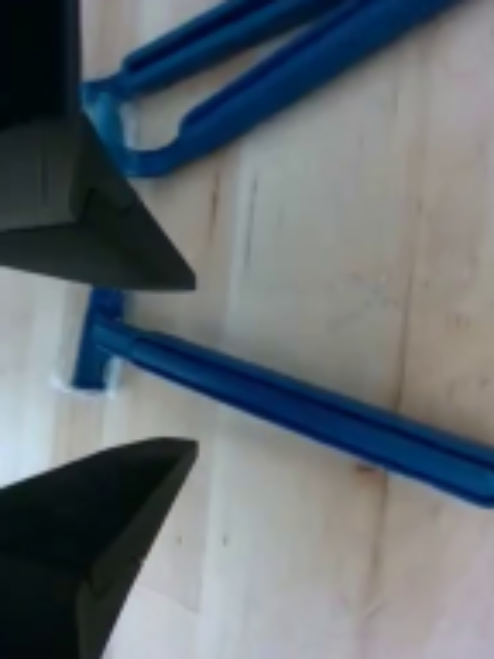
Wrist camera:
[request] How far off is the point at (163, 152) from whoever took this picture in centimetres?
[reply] 12.3
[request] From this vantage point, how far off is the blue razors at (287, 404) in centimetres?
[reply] 9.4
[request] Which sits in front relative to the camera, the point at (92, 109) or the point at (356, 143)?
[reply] point at (356, 143)
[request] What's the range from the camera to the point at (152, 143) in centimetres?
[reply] 13.5
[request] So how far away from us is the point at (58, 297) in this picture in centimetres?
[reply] 15.8
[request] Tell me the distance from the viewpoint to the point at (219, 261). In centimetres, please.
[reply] 11.8
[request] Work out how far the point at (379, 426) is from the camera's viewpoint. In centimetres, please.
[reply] 8.5
